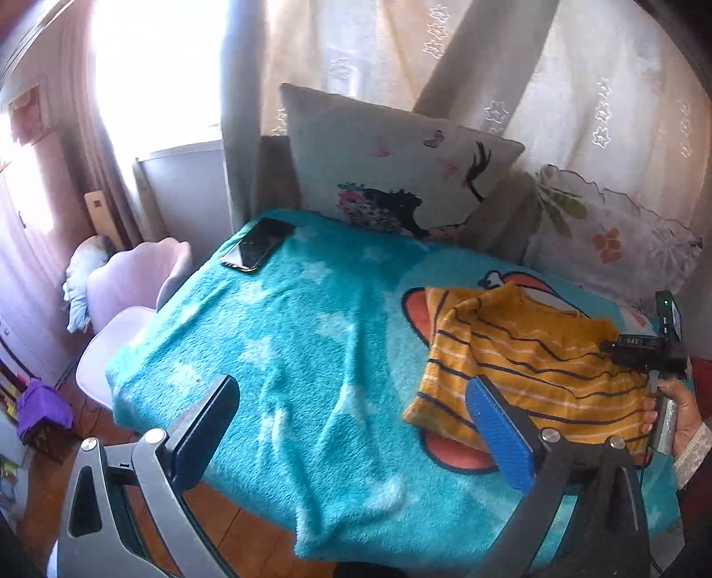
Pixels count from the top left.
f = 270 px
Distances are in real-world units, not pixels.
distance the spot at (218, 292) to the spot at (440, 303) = 34.4 cm.
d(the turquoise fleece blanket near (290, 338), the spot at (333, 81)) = 46.2 cm.
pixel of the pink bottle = Can't see any pink bottle.
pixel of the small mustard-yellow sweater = (524, 356)
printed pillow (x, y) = (391, 178)
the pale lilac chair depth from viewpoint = 79.7 cm.
